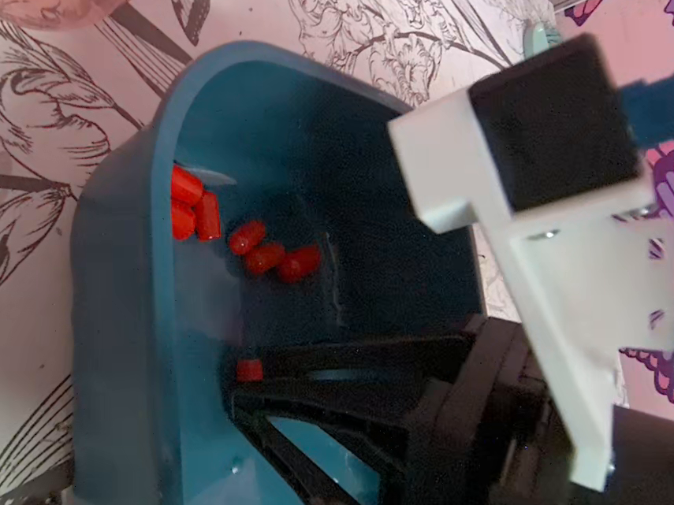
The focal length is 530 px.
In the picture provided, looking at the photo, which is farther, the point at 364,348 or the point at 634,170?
the point at 364,348

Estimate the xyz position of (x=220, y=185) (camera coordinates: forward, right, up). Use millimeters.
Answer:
(206, -47, 25)

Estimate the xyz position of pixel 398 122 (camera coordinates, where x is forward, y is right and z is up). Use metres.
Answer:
(0.134, 0.013, 0.029)

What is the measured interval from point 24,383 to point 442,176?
0.124 meters

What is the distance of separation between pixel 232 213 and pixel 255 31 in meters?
0.092

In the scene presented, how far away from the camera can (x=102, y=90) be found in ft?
0.564

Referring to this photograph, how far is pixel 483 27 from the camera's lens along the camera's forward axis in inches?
20.08

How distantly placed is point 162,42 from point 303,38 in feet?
0.324

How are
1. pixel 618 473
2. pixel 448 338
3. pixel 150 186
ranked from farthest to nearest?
pixel 448 338 > pixel 618 473 > pixel 150 186

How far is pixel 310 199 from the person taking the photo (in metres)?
0.244

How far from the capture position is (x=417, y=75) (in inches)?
15.00

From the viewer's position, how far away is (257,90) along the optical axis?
15.8 cm

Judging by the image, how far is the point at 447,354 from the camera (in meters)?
0.185

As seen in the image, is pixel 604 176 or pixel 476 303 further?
pixel 476 303

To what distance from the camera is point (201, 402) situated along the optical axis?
7.25 inches

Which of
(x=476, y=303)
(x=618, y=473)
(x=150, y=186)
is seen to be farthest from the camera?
(x=476, y=303)

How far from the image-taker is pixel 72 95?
16.2cm

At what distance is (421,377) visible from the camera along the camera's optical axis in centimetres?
18.3

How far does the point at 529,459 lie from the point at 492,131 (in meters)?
0.073

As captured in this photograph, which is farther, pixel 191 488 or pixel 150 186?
pixel 191 488

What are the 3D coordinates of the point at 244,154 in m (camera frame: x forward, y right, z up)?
(0.200, -0.036, 0.036)

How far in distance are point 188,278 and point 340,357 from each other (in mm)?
59

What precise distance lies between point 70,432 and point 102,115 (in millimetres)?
100
